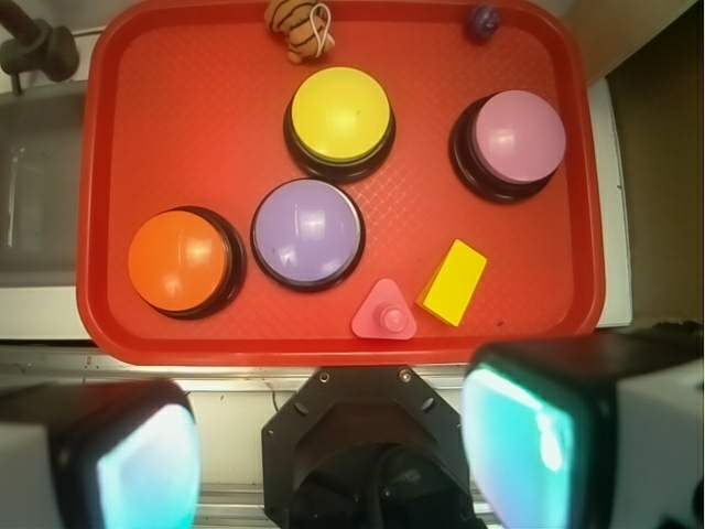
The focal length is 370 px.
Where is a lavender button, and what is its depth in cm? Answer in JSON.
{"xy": [310, 231], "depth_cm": 24.7}
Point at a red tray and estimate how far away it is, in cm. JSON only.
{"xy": [199, 99], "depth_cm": 28.7}
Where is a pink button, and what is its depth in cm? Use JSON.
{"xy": [509, 144], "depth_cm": 25.5}
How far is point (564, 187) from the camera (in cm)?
29.2
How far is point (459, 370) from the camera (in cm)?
28.2
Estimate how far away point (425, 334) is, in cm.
28.0
